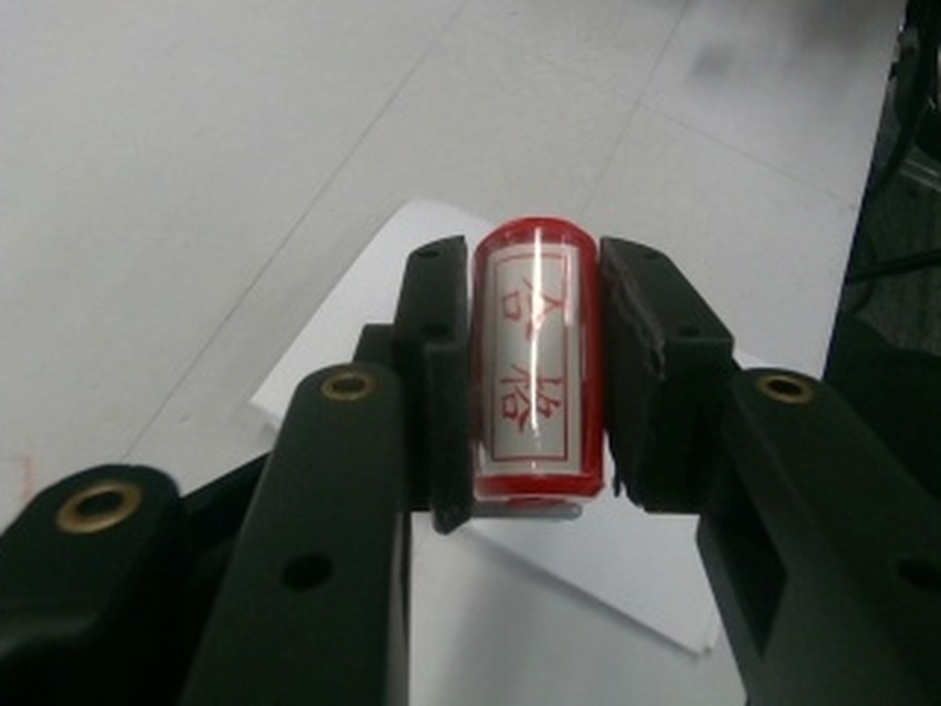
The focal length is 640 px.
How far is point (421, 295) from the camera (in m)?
0.10
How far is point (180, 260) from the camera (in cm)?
22.1
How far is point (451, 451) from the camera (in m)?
0.09
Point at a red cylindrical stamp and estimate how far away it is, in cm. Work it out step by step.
Location: (536, 292)
Endpoints: (532, 218), (540, 501)
Apparent span = sqrt((540 - 532)**2 + (501 - 218)**2) = 283 px
Actual span ~ 4.7 cm
Distance from the camera = focal length * actual span / apparent span = 640 * 4.7 / 283 = 10.6 cm
